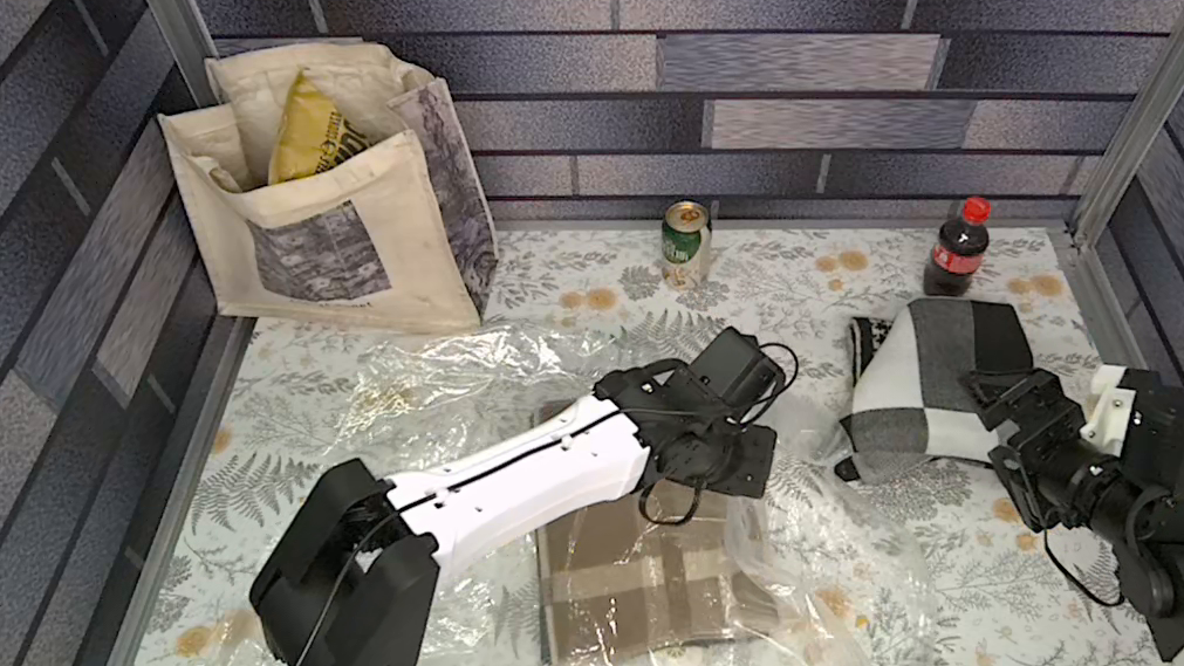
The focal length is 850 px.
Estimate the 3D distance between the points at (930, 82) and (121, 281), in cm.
99.1
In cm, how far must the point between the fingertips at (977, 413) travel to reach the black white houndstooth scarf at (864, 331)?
28.7
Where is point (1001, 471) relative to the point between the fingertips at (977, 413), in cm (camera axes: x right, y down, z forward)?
2.1, 5.2, -0.3
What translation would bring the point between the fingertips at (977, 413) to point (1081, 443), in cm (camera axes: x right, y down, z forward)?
4.0, 0.9, -10.6
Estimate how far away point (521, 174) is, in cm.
121.4
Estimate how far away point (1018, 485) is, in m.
0.699
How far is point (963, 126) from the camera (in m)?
1.152
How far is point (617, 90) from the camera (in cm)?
110.8
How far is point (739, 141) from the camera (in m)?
1.167
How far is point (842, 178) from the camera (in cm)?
122.3
